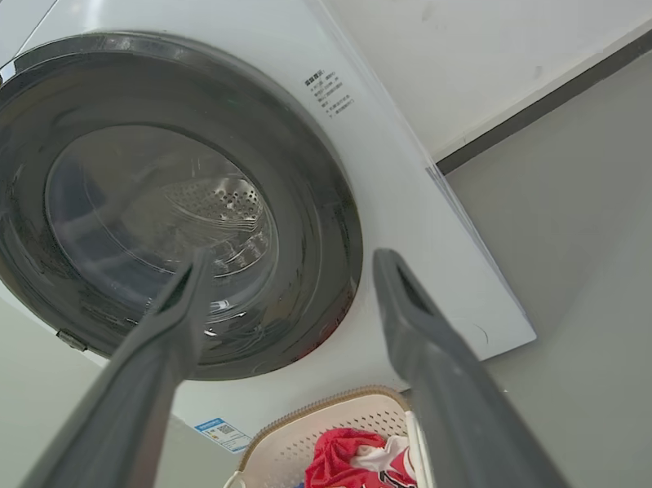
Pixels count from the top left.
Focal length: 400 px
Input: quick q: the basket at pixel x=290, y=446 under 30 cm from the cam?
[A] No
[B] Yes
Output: A
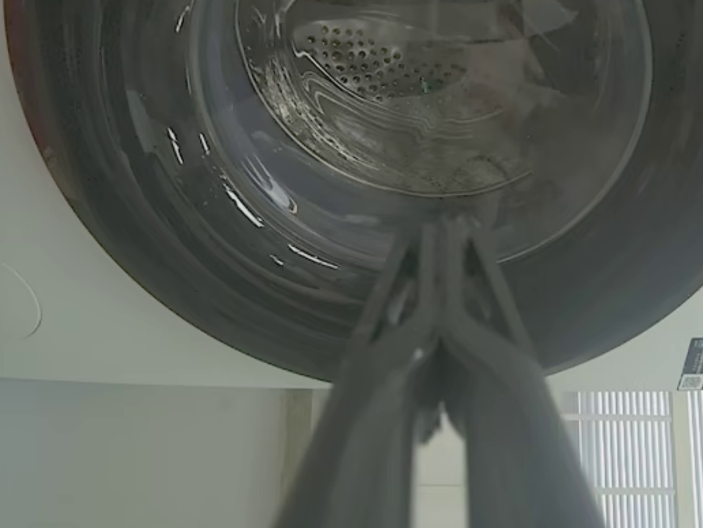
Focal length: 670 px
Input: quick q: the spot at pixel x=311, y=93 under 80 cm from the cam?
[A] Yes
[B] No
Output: A
